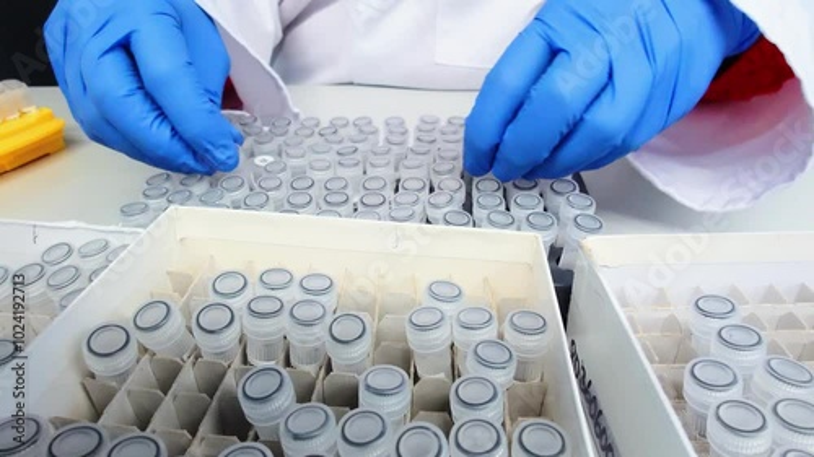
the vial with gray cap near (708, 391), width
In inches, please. 0.5 inches
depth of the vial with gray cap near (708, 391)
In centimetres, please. 18.9 centimetres
